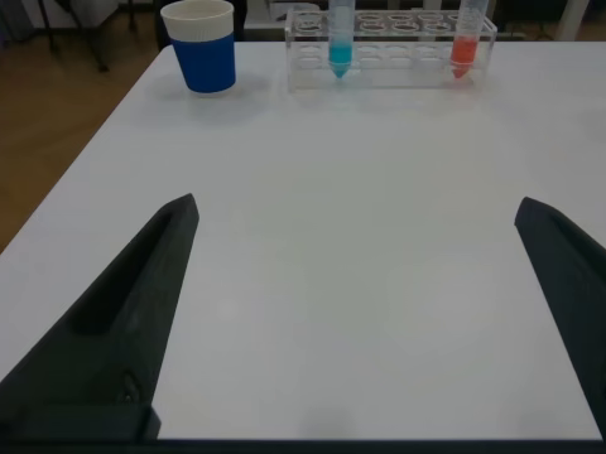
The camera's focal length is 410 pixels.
> What's the depth of the spot at pixel (140, 33) in this frame? A rough figure will do.
I'd estimate 110 inches.
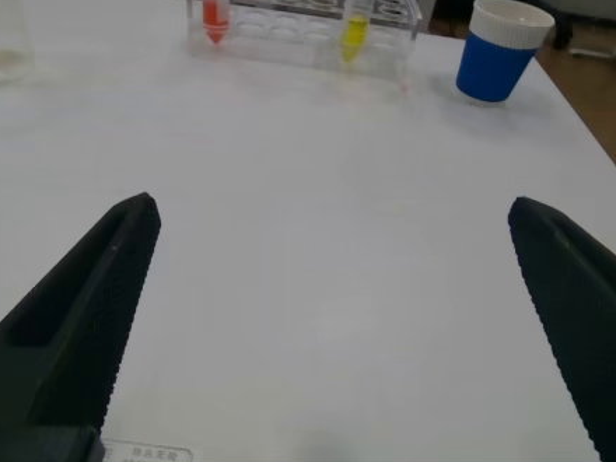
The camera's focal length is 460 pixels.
> What's the depth of the spot at pixel (423, 255) in this frame? A rough figure will do.
I'd estimate 13 inches.
